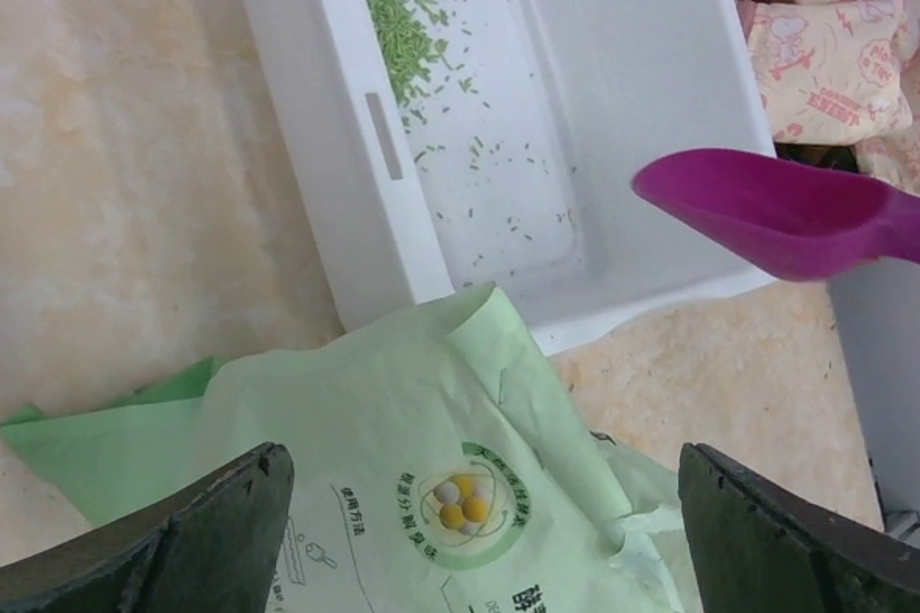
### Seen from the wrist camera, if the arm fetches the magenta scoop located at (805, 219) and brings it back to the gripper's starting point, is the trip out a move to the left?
no

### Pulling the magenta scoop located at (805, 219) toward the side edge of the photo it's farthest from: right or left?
left

